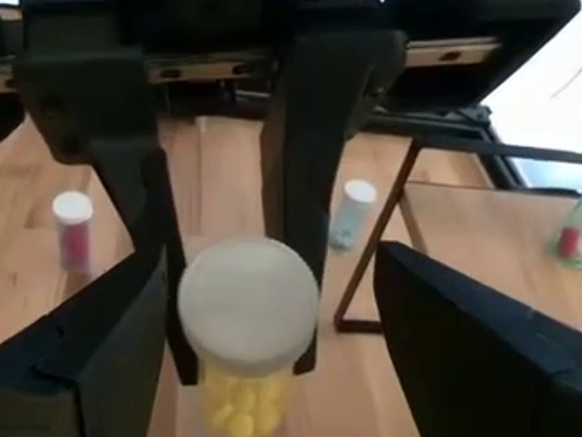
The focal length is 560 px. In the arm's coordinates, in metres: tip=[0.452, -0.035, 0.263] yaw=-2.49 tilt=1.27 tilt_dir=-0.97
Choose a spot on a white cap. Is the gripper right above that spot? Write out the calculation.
White cap: at (247, 291)
Where the gripper would land: (280, 263)
Error right in the image ≈ -0.007 m
Error up in the image ≈ -0.011 m
Image right, in the arm's axes = (cos(yaw), sin(yaw)) = (cos(-2.49), sin(-2.49)) = (-0.795, -0.606)
Image up, in the arm's axes = (-sin(yaw), cos(yaw)) = (0.606, -0.795)
Move = error right · image right + error up · image up = -0.007 · (-0.795, -0.606) + (-0.011) · (0.606, -0.795) = (-0.001, 0.013) m
Target = tip + move = (0.452, -0.035) + (-0.001, 0.013) = (0.451, -0.022) m
Distance to move = √((-0.001)² + 0.013²) = 0.013 m
Lined up (within 0.02 m)? 0.013 < 0.02, so yes
